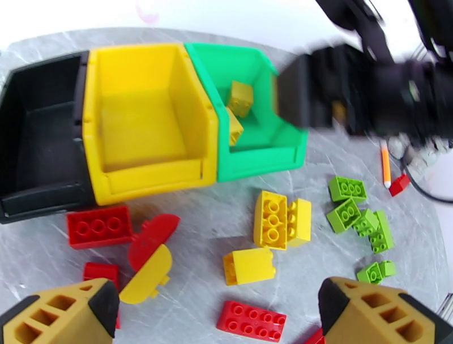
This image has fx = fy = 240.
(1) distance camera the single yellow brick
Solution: Somewhere near 0.207 m.
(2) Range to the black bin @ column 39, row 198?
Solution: Roughly 0.169 m from the viewpoint.
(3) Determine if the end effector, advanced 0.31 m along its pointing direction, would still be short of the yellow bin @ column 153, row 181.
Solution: No
